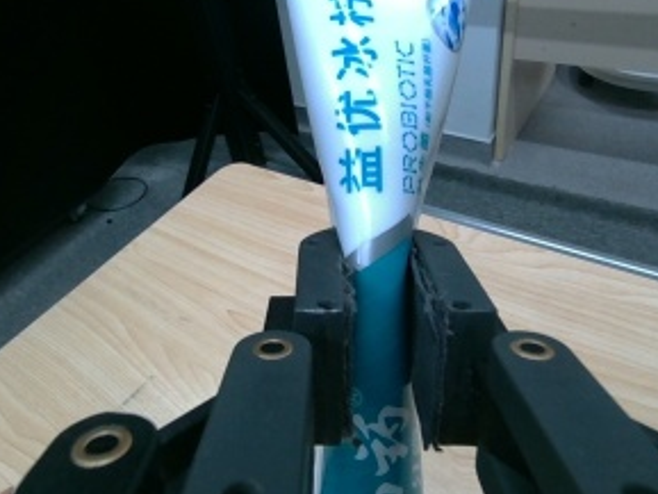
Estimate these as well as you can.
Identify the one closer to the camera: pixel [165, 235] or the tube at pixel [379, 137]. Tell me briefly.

Going with the tube at pixel [379, 137].

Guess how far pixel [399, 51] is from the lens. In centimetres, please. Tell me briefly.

Roughly 8.6 centimetres from the viewpoint.

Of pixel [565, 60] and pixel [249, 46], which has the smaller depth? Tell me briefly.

Pixel [565, 60] is closest.

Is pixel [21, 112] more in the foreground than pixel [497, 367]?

no

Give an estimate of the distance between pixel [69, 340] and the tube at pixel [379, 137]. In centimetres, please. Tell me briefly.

About 42.5 centimetres.

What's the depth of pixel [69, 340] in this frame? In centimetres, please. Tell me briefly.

Depth: 42.9 centimetres.

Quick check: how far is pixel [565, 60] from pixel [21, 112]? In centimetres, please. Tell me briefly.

They're about 136.5 centimetres apart.

